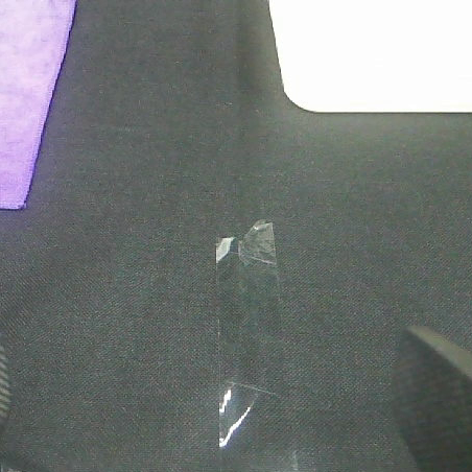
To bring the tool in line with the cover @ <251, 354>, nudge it right.
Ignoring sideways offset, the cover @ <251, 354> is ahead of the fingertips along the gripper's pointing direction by 18.9 centimeters.
